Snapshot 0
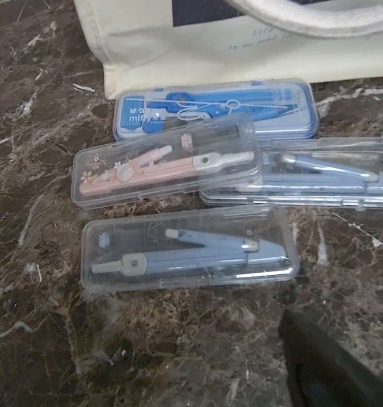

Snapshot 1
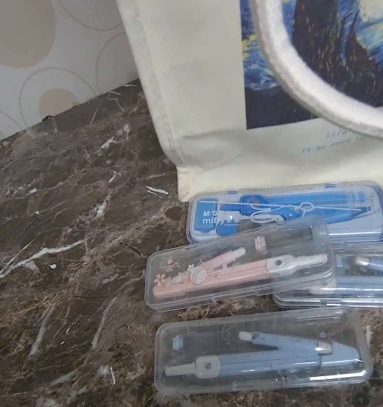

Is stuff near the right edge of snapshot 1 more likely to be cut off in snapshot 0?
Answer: no
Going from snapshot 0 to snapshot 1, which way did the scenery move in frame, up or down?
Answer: down
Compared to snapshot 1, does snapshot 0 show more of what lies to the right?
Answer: yes
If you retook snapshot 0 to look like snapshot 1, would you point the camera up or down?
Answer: up
